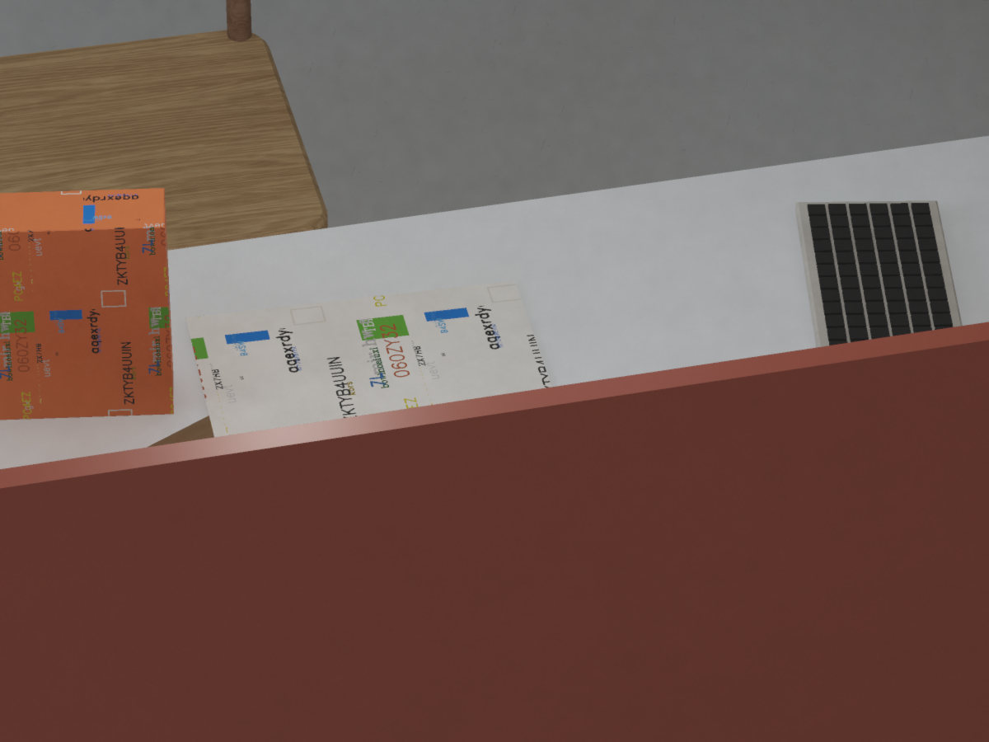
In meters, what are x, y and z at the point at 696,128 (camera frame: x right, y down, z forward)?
(0.265, -0.318, 5.485)

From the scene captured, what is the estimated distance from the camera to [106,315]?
11.580 ft

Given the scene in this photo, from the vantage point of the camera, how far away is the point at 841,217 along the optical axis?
150.06 inches

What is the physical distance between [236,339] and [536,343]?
0.263 metres

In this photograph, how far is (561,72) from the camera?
558.7 cm

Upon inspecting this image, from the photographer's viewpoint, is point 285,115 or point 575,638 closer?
point 575,638

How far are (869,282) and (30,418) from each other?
2.477 ft

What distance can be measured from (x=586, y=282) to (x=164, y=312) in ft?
1.398

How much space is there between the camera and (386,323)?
370.0 cm

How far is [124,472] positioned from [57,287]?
0.758 metres

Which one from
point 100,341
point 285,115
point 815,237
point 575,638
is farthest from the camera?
point 285,115

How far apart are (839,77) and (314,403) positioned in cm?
211.3

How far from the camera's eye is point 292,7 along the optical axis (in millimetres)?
5713

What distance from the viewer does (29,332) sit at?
3.535 meters

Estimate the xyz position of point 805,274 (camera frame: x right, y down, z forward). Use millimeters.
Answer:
(279, -86, 3760)

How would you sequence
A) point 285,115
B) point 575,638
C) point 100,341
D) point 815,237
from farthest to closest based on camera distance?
point 285,115
point 815,237
point 100,341
point 575,638

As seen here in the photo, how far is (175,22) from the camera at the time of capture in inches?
223.58

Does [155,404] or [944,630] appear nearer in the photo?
[944,630]

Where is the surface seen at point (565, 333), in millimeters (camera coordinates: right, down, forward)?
(63, -33, 3696)

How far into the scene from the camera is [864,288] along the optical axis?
3.727m

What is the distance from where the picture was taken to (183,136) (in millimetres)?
4638

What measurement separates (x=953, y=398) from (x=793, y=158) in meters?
2.530
